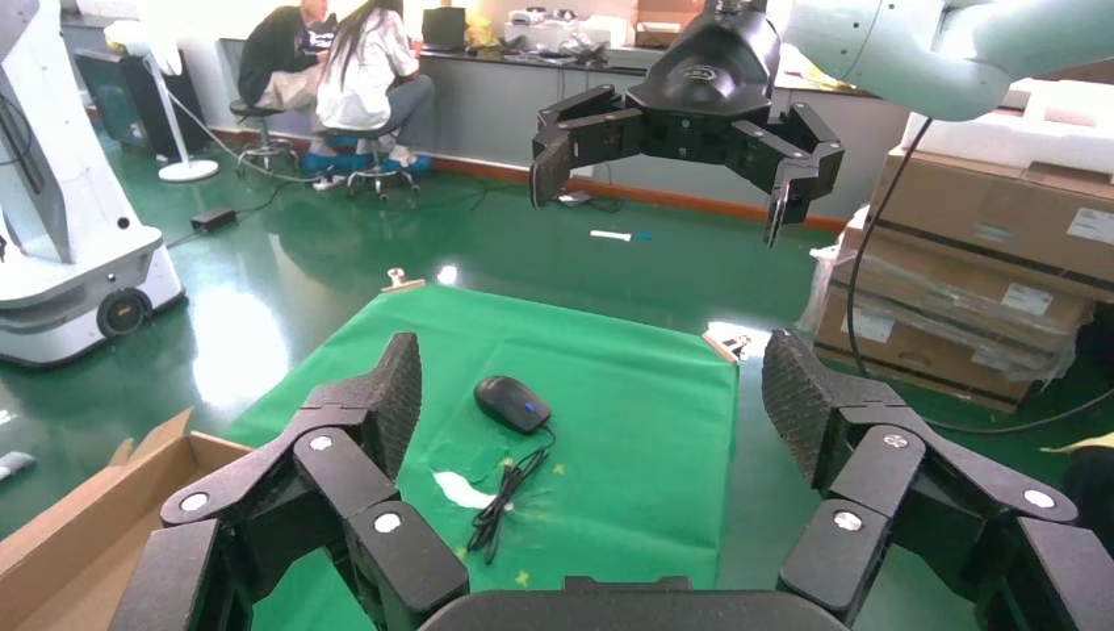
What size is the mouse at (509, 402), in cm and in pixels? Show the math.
Real size: about 9.4 cm
Endpoints: (480, 382), (542, 424)
Size in the image = sqrt((542 - 480)^2 + (424 - 382)^2) = 75 px
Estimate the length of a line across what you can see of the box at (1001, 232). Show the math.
Real size: about 23.5 cm
Endpoints: (993, 269), (1016, 169)
Size in the image = sqrt((1016 - 993)^2 + (269 - 169)^2) = 103 px
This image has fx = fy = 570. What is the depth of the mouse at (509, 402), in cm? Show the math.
Depth = focal length * real size / size in the image = 570 * 9.4 / 75 = 71.4 cm
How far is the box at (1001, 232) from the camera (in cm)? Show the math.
Depth = focal length * real size / size in the image = 570 * 23.5 / 103 = 130.0 cm
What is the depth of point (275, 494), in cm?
10.2
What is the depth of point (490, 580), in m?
0.540
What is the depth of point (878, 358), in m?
1.655
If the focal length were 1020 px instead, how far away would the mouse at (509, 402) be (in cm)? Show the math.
Depth = focal length * real size / size in the image = 1020 * 9.4 / 75 = 127.8 cm
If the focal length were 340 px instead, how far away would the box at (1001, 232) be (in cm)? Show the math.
Depth = focal length * real size / size in the image = 340 * 23.5 / 103 = 77.6 cm
